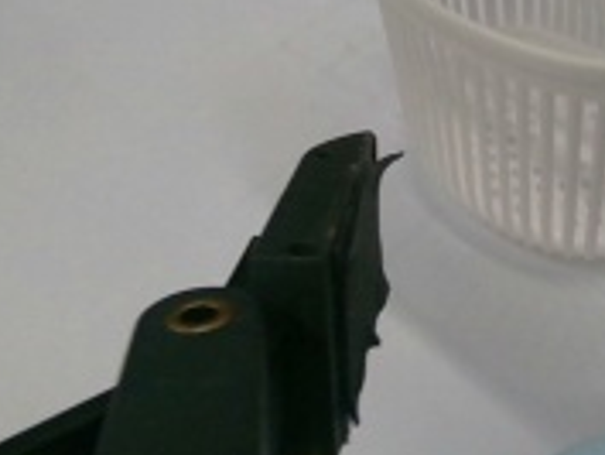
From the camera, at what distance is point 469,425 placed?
21.1cm

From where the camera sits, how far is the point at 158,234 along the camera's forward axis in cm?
28.5

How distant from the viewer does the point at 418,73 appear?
217 mm

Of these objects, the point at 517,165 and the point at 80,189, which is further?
the point at 80,189

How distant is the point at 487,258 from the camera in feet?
0.793

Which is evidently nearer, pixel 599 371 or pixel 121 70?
pixel 599 371

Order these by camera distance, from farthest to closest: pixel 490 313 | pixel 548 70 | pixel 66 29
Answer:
pixel 66 29 > pixel 490 313 > pixel 548 70

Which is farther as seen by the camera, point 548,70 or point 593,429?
point 593,429

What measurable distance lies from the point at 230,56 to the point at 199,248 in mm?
105

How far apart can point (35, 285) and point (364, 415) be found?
130 millimetres

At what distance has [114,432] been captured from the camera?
61 millimetres

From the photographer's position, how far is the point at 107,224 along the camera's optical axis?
11.53 inches

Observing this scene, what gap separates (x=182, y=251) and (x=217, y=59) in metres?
0.105

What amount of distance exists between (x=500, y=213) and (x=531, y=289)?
0.026 metres

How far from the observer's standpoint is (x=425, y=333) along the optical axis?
232 mm

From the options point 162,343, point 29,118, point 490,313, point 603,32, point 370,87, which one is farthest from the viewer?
point 29,118

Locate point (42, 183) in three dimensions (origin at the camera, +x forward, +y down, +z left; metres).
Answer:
(0.316, -0.018, 0.099)

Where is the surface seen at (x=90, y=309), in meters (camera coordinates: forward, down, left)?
(0.270, 0.027, 0.069)

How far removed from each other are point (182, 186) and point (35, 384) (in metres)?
0.084

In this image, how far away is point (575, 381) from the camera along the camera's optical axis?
20.9 cm

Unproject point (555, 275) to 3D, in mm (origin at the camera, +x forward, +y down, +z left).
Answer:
(231, 16, -81)

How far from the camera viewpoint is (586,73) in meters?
0.159

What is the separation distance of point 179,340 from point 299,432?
0.062ft
